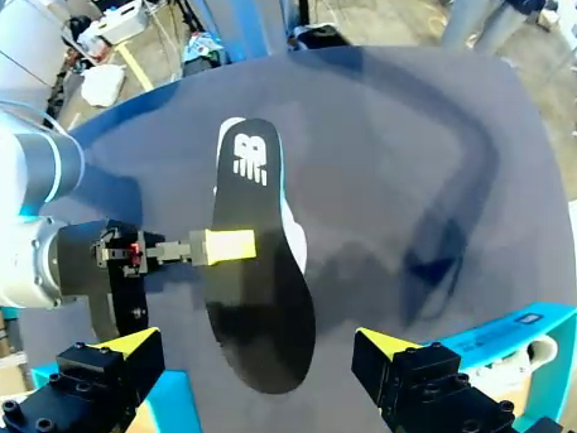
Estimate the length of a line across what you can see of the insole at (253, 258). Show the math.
Actual span: about 7.0 cm
Edges: (206, 268), (290, 251)
Span in pixels = sqrt((290 - 206)^2 + (268 - 251)^2) = 86 px
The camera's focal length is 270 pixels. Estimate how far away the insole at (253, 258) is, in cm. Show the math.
Depth = focal length * actual span / span in pixels = 270 * 7.0 / 86 = 22.0 cm
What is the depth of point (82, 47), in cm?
152.3
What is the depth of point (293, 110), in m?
0.481
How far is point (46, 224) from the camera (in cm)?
20.2
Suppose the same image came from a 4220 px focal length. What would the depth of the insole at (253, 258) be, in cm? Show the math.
Depth = focal length * actual span / span in pixels = 4220 * 7.0 / 86 = 343.5 cm
